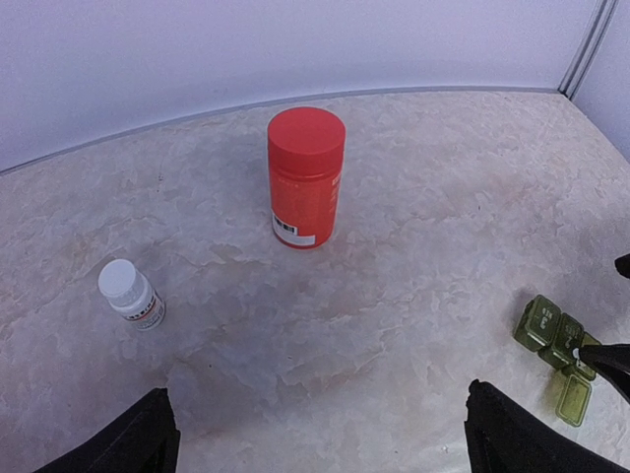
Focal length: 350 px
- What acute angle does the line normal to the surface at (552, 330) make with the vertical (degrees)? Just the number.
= 4
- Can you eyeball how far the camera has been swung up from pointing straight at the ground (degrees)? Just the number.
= 35
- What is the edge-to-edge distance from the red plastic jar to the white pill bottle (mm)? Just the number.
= 103
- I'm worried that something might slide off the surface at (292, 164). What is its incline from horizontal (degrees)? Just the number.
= 90
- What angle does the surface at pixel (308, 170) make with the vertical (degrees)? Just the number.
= 0
